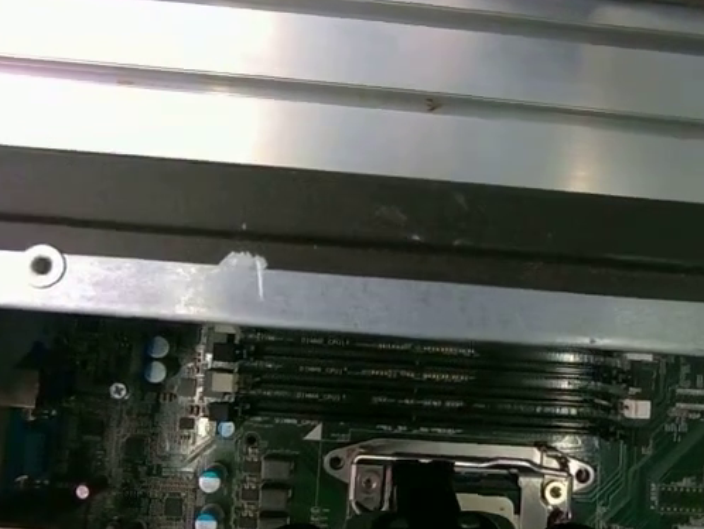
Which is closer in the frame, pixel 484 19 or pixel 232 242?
pixel 232 242

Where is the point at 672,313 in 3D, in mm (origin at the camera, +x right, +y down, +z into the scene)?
(39, 6, 65)

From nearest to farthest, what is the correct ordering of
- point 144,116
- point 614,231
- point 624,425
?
point 614,231, point 624,425, point 144,116

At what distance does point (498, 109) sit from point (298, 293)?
206mm

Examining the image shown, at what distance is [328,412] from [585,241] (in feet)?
0.526

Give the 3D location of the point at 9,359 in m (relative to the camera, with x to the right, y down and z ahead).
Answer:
(-0.096, 0.027, 0.162)

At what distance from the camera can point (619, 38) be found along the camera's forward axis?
24.8 cm

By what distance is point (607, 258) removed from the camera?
6.5 centimetres

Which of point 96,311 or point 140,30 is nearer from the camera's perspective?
point 96,311

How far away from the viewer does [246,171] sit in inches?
2.59

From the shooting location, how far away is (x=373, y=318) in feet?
0.215

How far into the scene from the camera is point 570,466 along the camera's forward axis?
207mm

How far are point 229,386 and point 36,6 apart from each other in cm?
18.3

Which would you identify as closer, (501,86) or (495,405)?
(495,405)

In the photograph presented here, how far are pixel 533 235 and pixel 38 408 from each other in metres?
0.204

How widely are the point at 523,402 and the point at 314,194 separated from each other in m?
0.171

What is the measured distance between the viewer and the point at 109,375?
0.212 m

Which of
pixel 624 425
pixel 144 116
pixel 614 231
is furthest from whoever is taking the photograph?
pixel 144 116

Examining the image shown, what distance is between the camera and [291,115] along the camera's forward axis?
0.802 ft

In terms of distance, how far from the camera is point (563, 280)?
65 mm

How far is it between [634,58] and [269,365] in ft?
0.683

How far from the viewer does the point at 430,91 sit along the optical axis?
24.5cm

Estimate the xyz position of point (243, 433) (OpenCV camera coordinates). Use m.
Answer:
(-0.040, 0.063, 0.210)
